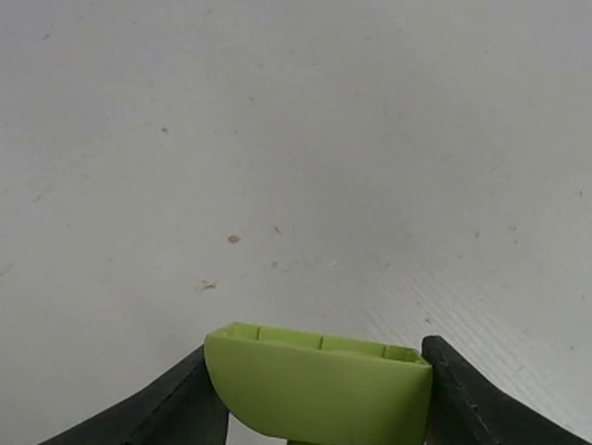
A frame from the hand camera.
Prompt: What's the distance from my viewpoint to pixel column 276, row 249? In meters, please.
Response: 0.312 meters

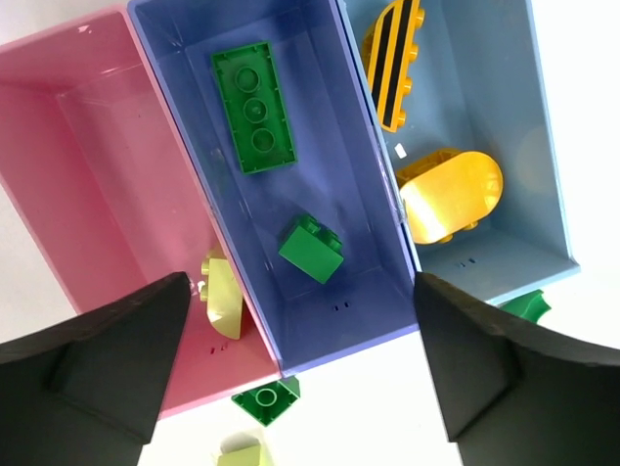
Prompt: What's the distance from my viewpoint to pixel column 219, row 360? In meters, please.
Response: 0.203 meters

